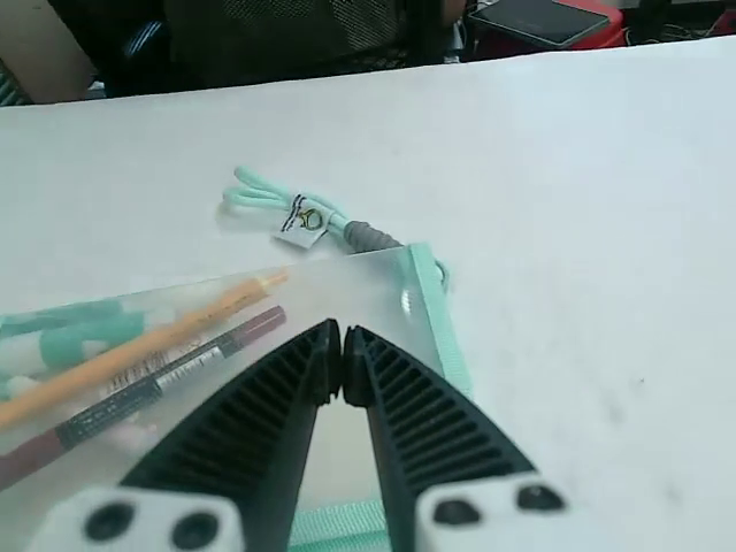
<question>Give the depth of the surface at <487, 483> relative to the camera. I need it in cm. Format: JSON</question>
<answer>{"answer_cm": 8.2}</answer>
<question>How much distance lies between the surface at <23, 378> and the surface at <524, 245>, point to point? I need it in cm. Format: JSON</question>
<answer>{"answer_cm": 25.9}</answer>
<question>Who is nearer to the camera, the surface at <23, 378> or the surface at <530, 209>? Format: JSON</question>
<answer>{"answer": "surface at <23, 378>"}</answer>
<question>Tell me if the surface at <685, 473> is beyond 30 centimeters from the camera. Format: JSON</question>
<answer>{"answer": false}</answer>
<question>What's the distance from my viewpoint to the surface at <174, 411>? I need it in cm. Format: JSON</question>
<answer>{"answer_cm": 22.9}</answer>
